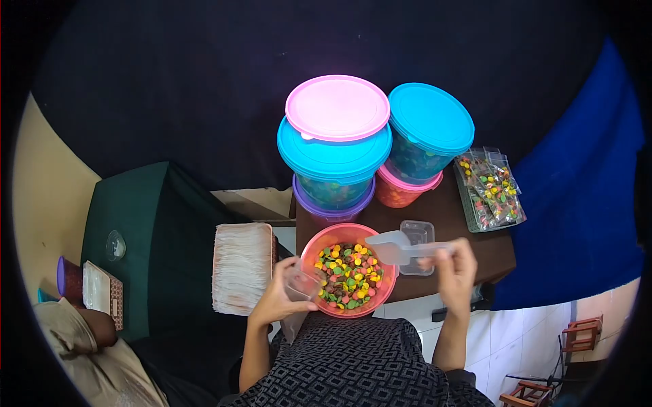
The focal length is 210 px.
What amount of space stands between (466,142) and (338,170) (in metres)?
0.28

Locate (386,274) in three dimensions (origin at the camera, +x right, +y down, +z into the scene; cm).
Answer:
(13.7, 19.3, 48.1)

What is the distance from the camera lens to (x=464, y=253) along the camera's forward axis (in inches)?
8.38

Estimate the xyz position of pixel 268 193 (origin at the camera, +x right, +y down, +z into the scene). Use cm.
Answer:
(-28.8, -1.6, 92.7)

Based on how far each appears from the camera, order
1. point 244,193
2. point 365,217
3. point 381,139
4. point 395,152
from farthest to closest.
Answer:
point 244,193 > point 365,217 > point 395,152 > point 381,139

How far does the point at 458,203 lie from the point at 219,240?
86.3cm

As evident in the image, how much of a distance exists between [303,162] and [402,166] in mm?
244

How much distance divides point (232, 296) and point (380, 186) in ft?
1.95

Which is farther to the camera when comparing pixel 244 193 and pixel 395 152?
pixel 244 193

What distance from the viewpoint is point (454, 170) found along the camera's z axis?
70.5 cm

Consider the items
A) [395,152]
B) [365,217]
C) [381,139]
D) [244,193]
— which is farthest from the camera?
[244,193]

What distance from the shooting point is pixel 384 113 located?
371 mm

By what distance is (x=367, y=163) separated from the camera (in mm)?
342

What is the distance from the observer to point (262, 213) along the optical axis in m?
1.11

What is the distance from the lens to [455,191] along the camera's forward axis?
68.6 cm

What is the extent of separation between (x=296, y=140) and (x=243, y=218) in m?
0.95

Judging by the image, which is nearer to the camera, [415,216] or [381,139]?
[381,139]

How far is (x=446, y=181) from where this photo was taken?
0.71m

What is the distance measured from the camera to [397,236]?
0.935ft

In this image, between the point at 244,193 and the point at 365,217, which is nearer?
the point at 365,217

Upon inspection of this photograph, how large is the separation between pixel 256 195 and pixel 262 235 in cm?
33.3

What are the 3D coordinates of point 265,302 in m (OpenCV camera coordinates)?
(-0.105, 0.168, 0.288)

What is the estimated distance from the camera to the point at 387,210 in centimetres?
66.6
